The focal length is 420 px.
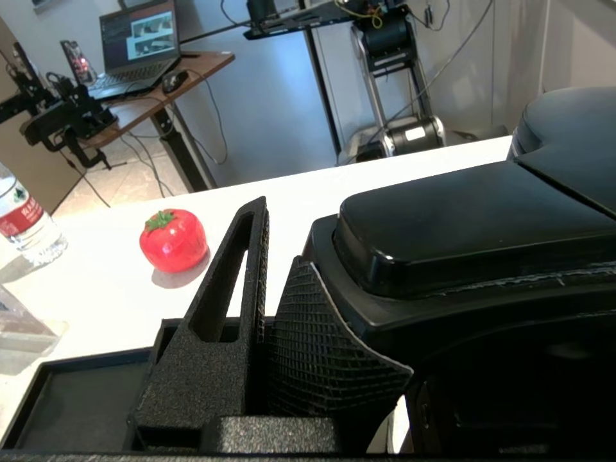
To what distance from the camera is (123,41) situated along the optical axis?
1424 mm

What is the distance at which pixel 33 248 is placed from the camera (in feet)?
1.90

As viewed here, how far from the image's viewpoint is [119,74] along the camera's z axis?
1.39 m

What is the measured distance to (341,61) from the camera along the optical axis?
5.338 feet

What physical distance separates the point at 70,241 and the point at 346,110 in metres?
1.37

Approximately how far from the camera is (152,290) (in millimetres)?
493

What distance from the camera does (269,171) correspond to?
2.00 metres

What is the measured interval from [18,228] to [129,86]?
834 mm

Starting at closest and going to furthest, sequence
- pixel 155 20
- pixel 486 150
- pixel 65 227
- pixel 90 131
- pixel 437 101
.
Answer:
pixel 486 150
pixel 65 227
pixel 90 131
pixel 155 20
pixel 437 101

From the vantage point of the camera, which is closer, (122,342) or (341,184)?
(122,342)

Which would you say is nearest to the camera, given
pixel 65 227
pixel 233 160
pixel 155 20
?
pixel 65 227

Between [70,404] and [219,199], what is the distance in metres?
0.31

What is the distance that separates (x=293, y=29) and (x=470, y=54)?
2.103 feet

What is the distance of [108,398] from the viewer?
0.39 meters

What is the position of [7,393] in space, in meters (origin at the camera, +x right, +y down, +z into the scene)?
(-0.328, 0.177, 0.432)

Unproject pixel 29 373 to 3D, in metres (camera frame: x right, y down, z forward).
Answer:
(-0.312, 0.160, 0.445)

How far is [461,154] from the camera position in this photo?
0.53m

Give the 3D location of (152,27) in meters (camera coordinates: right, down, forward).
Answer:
(-0.528, -0.690, 1.386)

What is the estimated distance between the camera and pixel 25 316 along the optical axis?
1.462 ft

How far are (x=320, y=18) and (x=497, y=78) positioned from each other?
70.7 centimetres

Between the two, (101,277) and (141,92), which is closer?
(101,277)

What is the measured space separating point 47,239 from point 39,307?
0.362 ft

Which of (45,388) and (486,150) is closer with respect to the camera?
(45,388)
